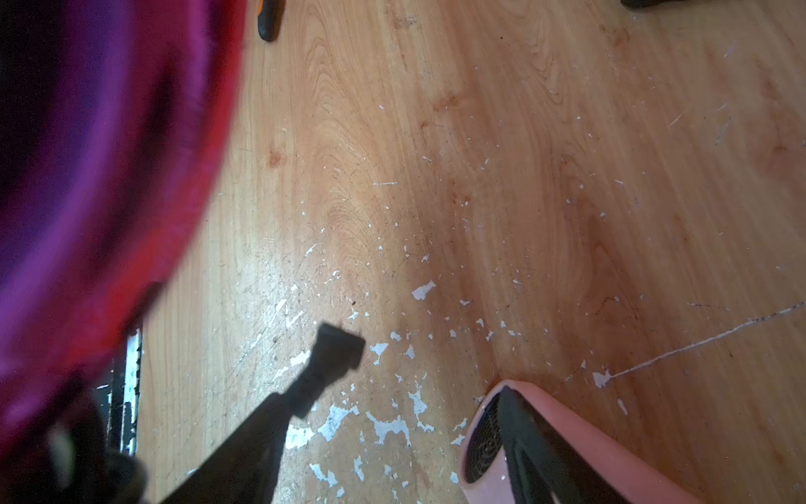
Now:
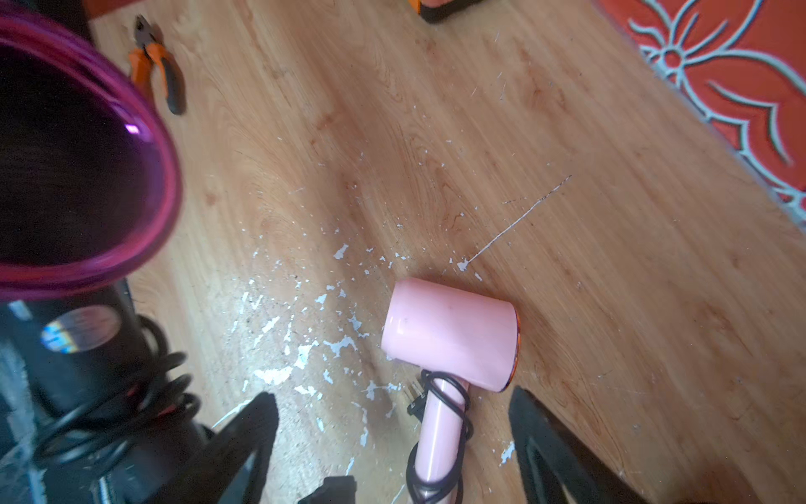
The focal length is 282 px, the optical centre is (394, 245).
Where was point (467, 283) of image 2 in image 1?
[602, 412]
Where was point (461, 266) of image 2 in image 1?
[598, 379]
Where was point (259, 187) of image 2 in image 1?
[338, 163]
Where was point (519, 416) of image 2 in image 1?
on the gripper
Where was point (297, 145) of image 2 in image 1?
[402, 123]
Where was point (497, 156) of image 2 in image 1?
[692, 228]
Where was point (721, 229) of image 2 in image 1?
out of view
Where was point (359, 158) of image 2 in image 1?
[482, 166]
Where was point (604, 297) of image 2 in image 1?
out of view
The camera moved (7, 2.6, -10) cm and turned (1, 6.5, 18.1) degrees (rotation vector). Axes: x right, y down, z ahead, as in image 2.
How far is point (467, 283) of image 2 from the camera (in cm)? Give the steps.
Same point in image 1: (602, 412)
Lens distortion: small, but non-square pixels can throw off triangulation
Estimated depth ~ 31.6 cm
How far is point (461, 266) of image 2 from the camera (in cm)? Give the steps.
Same point in image 1: (598, 379)
Lens distortion: small, but non-square pixels can throw off triangulation
Estimated depth ~ 32.1 cm
